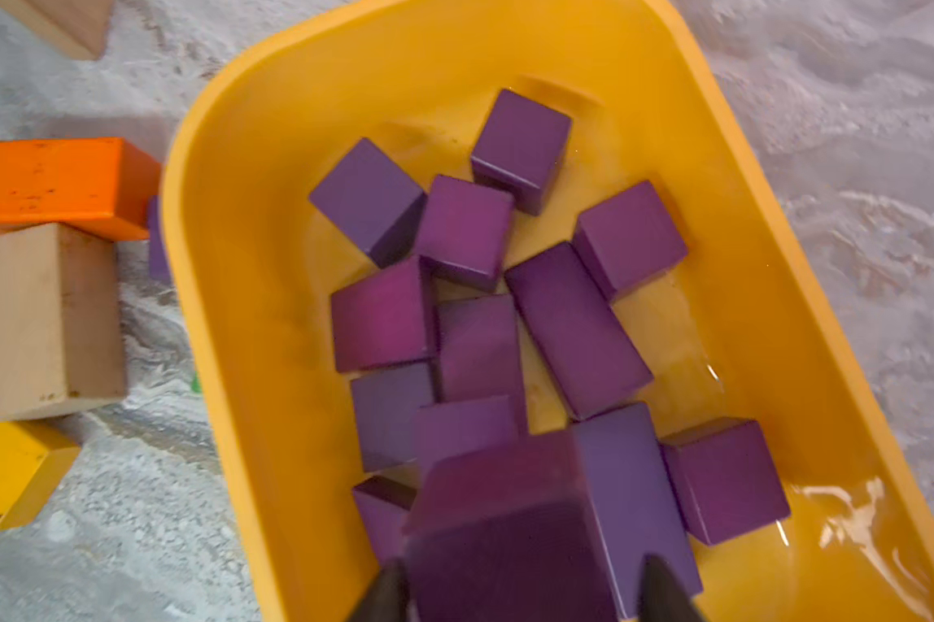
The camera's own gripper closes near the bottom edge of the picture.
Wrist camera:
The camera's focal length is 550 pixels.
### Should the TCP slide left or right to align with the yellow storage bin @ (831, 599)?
right

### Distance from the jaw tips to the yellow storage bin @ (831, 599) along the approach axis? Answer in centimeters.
5.3

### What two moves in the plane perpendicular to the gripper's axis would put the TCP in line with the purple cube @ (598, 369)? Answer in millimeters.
right 27, then down 22

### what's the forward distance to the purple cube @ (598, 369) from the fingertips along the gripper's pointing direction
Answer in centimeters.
9.2

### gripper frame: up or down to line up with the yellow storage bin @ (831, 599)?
down

